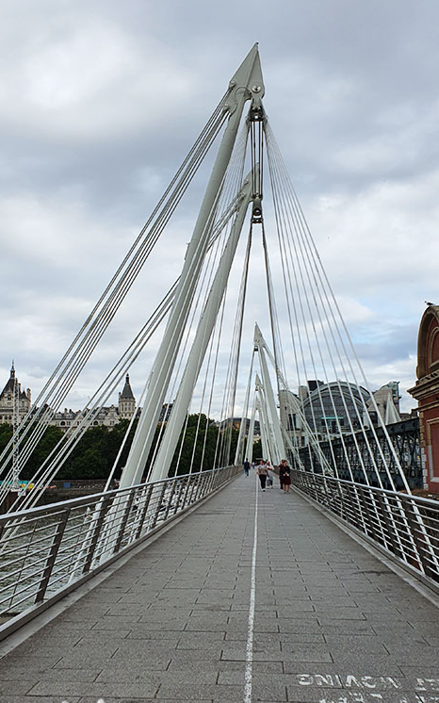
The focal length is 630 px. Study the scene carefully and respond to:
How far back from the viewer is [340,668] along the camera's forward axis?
4.14 metres

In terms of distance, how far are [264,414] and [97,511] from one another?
57009mm

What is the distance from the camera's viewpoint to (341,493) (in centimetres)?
1391

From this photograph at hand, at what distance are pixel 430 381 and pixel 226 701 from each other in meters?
16.1

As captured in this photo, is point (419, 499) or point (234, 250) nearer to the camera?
point (419, 499)

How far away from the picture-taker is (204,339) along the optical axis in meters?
16.9

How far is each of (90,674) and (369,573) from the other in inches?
175

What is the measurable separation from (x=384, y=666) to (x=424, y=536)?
3.70m

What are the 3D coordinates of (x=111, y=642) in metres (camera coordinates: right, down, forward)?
(-0.80, 2.15, 4.66)

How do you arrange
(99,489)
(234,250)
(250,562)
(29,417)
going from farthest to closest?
1. (99,489)
2. (234,250)
3. (29,417)
4. (250,562)

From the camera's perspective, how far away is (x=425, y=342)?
2050 cm

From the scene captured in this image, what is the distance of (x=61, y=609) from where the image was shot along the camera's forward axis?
223 inches

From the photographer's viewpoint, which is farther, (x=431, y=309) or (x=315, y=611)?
(x=431, y=309)

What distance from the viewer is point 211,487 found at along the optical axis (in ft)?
83.4

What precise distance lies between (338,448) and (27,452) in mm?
37801

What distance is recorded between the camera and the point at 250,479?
44.6 meters

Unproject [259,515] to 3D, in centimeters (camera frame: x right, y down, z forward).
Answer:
(98, 402, 1541)

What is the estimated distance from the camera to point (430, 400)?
19.0m

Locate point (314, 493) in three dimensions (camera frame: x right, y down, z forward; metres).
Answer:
(3.21, 4.81, 21.38)

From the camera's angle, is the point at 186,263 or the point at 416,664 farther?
the point at 186,263

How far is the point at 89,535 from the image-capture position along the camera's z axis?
25.1 ft

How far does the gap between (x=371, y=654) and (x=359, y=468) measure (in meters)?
37.9

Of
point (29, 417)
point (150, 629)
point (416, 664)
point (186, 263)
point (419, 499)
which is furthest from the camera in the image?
point (186, 263)
